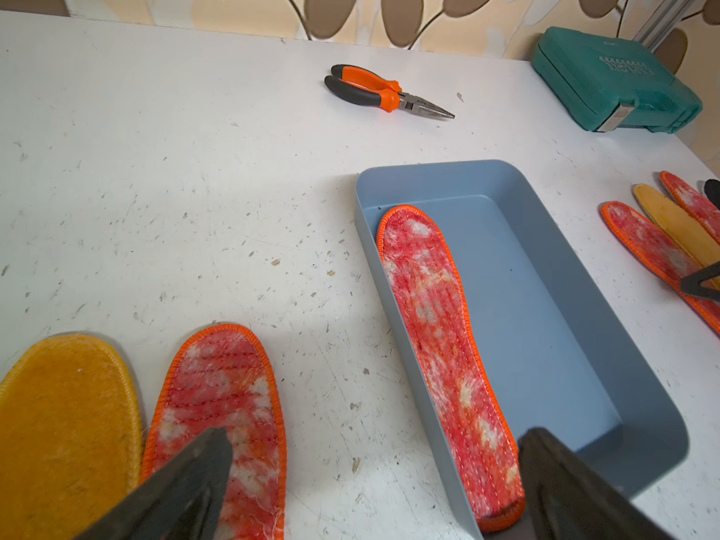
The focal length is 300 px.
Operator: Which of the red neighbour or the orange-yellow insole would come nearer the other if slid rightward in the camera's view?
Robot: the orange-yellow insole
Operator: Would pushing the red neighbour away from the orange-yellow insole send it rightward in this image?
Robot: yes
